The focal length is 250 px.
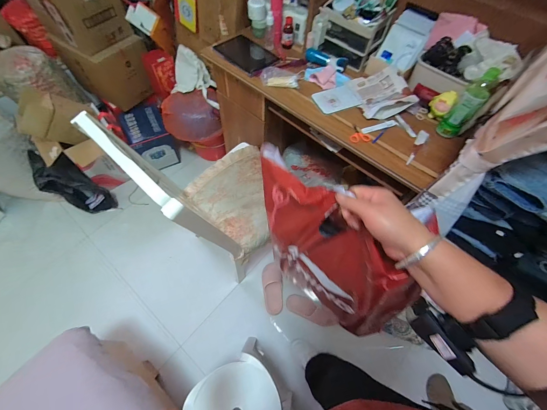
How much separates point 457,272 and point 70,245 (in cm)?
168.5

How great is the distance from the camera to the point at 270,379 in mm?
711

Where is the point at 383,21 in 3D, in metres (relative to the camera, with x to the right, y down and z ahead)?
(0.381, -0.635, 0.865)

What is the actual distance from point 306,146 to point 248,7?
0.664 m

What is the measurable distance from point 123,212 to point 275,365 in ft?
3.667

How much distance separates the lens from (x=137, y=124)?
55.47 inches

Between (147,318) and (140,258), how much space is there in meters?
0.308

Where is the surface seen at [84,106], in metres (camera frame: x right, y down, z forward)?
(-0.934, -0.485, 1.237)

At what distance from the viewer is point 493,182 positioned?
25.64 inches

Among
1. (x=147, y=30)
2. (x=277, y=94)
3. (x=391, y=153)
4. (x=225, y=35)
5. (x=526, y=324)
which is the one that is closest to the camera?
(x=526, y=324)

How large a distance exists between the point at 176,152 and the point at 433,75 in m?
1.333

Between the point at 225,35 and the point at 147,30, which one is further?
the point at 147,30

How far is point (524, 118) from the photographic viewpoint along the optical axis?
470mm

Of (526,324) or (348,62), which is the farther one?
(348,62)

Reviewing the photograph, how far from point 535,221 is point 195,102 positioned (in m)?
1.390

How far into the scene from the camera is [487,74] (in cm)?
67.3

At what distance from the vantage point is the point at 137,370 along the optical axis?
934mm

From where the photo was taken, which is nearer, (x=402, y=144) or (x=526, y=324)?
(x=526, y=324)

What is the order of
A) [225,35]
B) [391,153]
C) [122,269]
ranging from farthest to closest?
1. [122,269]
2. [225,35]
3. [391,153]

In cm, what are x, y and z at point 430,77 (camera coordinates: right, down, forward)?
(51.9, -42.1, 82.7)

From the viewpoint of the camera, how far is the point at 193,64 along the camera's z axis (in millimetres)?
1287

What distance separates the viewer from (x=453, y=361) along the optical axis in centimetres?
28.1

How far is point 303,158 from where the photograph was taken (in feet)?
4.153
